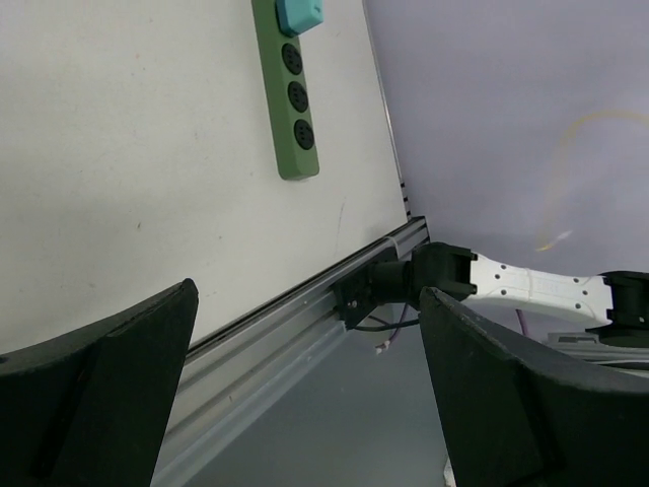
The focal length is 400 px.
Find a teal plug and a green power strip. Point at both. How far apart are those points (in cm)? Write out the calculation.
Teal plug: at (298, 15), depth ≈ 43.2 cm
Green power strip: at (289, 111), depth ≈ 45.3 cm
Offset across the image ≈ 9.9 cm
Depth offset = 45.3 - 43.2 = 2.1 cm
Distance = √(offset across the image² + depth offset²) = √(9.9² + 2.1²) = 10.1 cm
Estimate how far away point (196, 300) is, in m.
0.153
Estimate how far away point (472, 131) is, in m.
0.747
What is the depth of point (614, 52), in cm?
60.9
